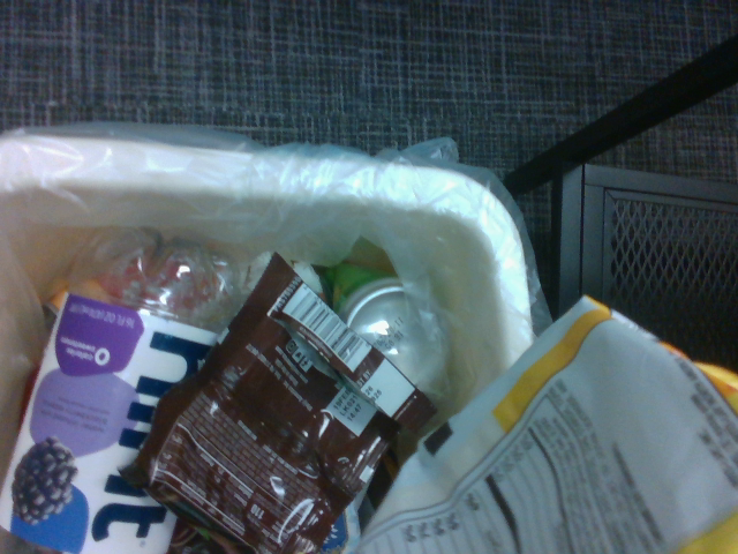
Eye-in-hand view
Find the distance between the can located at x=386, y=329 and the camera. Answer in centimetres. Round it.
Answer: 31 centimetres
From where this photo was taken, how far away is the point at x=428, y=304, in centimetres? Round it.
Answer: 31 centimetres
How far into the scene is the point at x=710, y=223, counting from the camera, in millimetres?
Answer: 621 millimetres
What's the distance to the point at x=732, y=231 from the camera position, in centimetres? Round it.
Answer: 63 centimetres
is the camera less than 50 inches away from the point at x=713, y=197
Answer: Yes
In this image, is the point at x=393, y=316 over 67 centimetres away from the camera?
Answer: No
